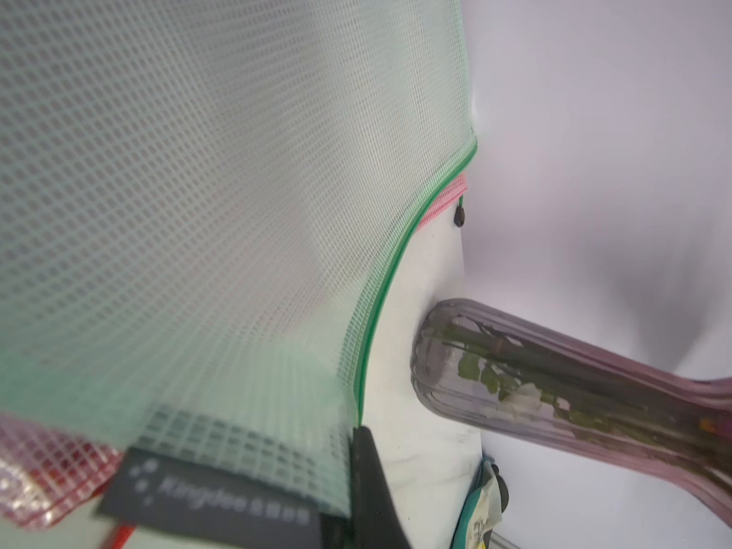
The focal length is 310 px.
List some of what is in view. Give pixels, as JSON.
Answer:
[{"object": "green mesh document bag", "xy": [158, 189]}]

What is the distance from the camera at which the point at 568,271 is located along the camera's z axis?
1.048ft

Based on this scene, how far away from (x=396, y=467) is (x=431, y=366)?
3.76 inches

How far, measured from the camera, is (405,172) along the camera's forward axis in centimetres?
21.2

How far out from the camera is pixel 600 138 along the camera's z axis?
0.255 metres

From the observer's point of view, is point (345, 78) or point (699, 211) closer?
point (345, 78)

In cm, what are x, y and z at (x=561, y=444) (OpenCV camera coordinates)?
(14.5, 11.8, 23.5)

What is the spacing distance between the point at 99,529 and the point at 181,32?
0.152 metres

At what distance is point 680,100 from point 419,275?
21.4 cm

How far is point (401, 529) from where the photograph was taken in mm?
62

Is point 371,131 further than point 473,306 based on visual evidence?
No

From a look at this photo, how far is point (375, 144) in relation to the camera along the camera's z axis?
0.180 meters

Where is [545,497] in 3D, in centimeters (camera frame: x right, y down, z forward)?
(32.2, 37.4, 56.8)

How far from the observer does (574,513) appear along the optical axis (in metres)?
0.544

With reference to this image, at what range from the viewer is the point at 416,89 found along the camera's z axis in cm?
20.7

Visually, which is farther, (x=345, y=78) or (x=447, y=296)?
(x=447, y=296)

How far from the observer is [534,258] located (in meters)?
0.332

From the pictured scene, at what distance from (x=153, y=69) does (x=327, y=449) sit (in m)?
0.111
